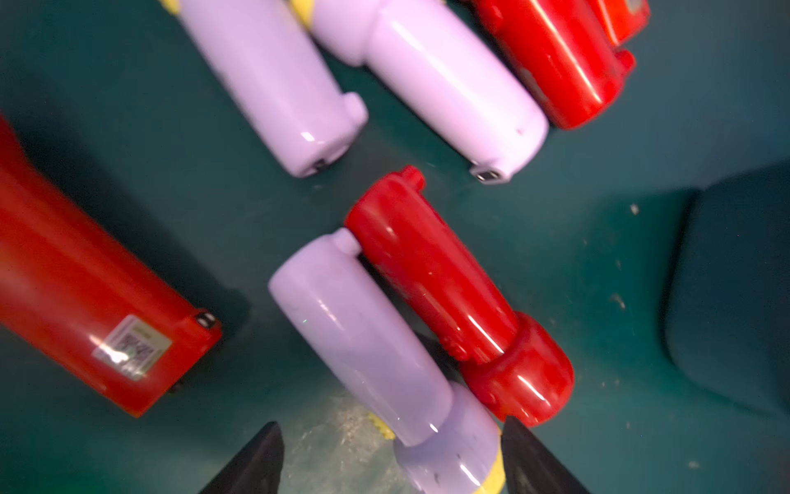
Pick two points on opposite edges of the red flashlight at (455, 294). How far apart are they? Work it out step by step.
Actual span ~ 12.1 cm
Endpoints: (370, 186), (553, 416)
Apparent span = sqrt((553 - 370)**2 + (416 - 186)**2) = 294 px
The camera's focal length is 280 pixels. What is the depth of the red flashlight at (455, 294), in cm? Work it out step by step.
Depth = focal length * actual span / apparent span = 280 * 12.1 / 294 = 11.5 cm
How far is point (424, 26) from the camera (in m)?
0.109
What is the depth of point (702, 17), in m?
0.203
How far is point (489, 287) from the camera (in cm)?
12.0
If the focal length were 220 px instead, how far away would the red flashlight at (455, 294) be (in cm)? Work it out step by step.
Depth = focal length * actual span / apparent span = 220 * 12.1 / 294 = 9.1 cm
